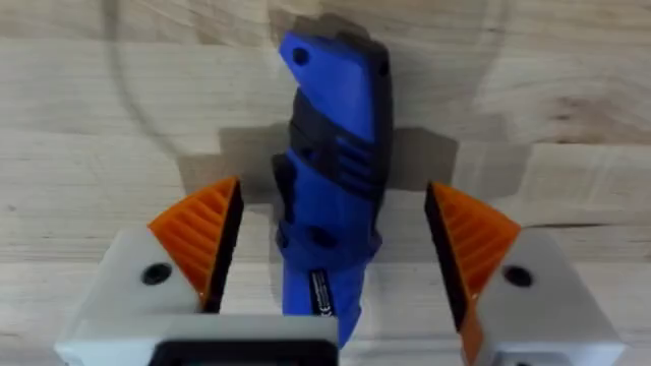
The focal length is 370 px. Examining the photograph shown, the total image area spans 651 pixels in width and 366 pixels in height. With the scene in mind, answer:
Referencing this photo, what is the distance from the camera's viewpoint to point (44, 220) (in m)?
0.21

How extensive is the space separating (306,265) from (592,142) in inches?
6.59

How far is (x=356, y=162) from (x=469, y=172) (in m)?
0.08

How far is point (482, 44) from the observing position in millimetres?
170

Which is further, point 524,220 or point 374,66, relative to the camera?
point 524,220

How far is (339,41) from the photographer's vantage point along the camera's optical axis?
0.14 m

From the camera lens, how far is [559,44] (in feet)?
0.56

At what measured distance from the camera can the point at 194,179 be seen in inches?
7.94

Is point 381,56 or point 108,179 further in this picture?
point 108,179

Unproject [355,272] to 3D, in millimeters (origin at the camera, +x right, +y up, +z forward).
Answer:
(13, -50, 195)

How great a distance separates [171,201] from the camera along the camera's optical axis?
0.21 m

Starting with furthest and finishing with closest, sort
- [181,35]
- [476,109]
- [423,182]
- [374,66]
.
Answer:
[423,182] → [476,109] → [181,35] → [374,66]

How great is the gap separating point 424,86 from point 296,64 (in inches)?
2.79

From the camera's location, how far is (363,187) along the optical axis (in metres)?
0.17

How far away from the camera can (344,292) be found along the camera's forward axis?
20.8 cm

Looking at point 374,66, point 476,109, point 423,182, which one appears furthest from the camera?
point 423,182

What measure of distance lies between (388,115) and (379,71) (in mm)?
20

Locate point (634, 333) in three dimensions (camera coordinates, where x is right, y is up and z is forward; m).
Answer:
(0.250, -0.129, 0.306)

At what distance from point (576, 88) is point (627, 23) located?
3.3cm

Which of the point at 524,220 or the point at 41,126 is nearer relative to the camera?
the point at 41,126

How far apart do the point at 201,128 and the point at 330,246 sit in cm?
8.7

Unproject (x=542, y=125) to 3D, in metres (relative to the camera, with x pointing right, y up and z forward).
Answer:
(0.111, 0.027, 0.195)

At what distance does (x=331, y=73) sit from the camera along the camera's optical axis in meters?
0.14
